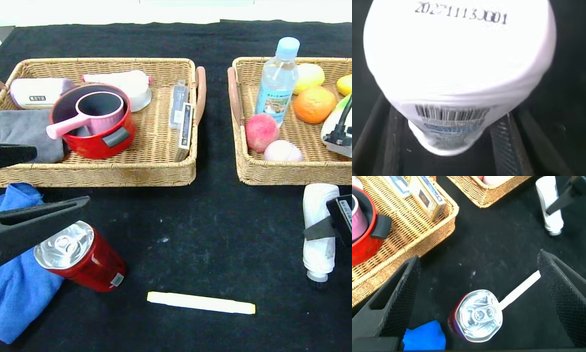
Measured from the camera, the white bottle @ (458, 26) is 0.07 m away.
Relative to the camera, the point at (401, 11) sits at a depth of 0.07 m.
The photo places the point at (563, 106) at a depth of 0.18 m.
